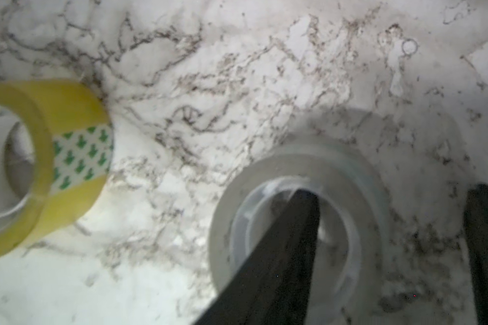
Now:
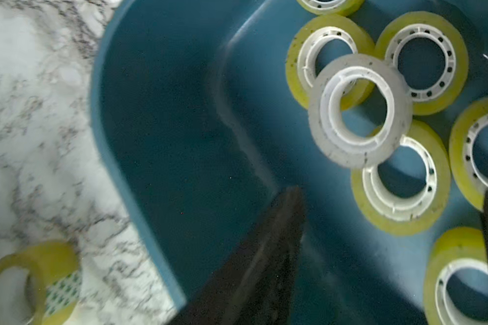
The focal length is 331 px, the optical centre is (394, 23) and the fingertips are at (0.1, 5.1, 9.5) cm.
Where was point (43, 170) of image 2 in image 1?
out of view
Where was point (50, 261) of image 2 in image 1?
[55, 100]
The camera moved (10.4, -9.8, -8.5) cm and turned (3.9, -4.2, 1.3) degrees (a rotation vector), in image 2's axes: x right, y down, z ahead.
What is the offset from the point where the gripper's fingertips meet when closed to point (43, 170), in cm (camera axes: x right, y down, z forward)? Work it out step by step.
Match in image 1: out of view, so can't triangulate
Depth by eye: about 21.8 cm
Right of the camera: about -23.2 cm
Down from the camera: about 9.1 cm
Offset = (right, down, depth) - fingertips = (-23.2, 9.1, 21.8) - (0.1, 5.1, 9.5) = (-23.3, 4.0, 12.3) cm
Between the fingers? no
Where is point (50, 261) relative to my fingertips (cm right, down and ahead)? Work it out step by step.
Match in image 1: (55, 100)
Lens distortion: small, but non-square pixels can throw off triangulation
Depth by eye: about 19.4 cm
Right of the camera: about -20.2 cm
Down from the camera: about 13.1 cm
Offset = (right, down, depth) - fingertips = (-20.2, 13.1, 19.4) - (0.1, 5.1, 9.5) = (-20.3, 8.0, 9.9) cm
Between the fingers? no
